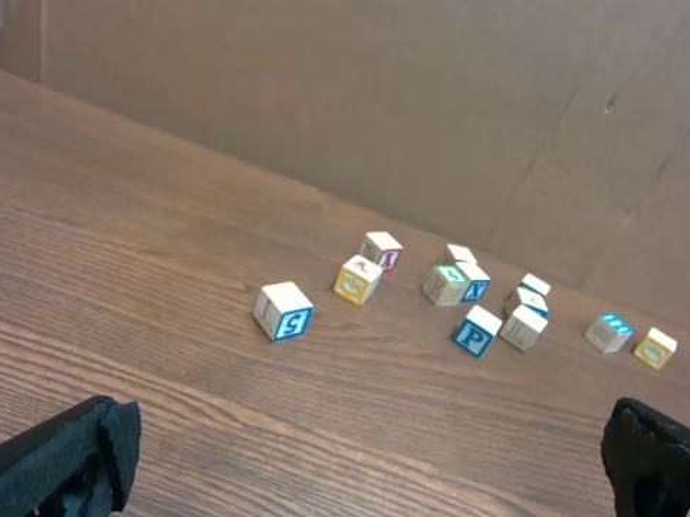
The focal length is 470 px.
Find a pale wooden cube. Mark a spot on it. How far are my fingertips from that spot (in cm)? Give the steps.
Where the fingertips would meet: pixel (348, 425), depth ≈ 9.5 cm
Pale wooden cube: pixel (283, 309), depth ≈ 34.2 cm
Forward = object depth − fingertip depth = 34.2 − 9.5 = 24.7 cm
Right of the fingertips ≈ -5.0 cm
Down from the fingertips ≈ 0.3 cm
Distance = √(forward² + right² + down²) = √(24.7² + (-5.0)² + 0.3²) = 25.2 cm
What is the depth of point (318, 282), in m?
0.439
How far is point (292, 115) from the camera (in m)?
0.597
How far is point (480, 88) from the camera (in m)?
0.549
